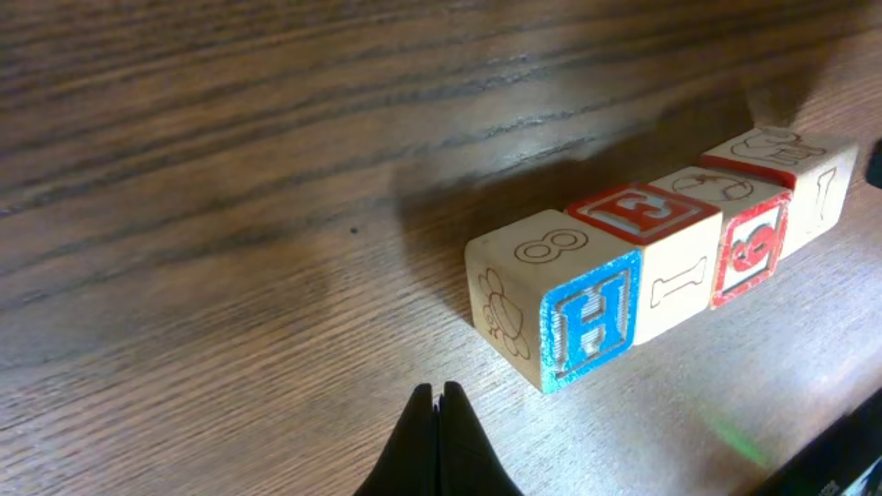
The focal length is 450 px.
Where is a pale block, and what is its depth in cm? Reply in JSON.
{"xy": [801, 160], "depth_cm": 13.2}
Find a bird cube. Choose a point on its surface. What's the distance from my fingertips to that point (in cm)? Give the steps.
Where the fingertips would meet: pixel (437, 407), depth ≈ 9.5 cm
Bird cube: pixel (553, 269), depth ≈ 10.0 cm
Ahead = object depth − fingertip depth = 10.0 − 9.5 = 0.5 cm
Right of the fingertips ≈ 2.6 cm
Down from the fingertips ≈ -2.9 cm
Distance = √(ahead² + right² + down²) = √(0.5² + 2.6² + (-2.9)²) = 3.9 cm
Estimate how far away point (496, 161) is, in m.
0.114
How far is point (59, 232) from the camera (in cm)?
7.8
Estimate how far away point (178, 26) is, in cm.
7.6
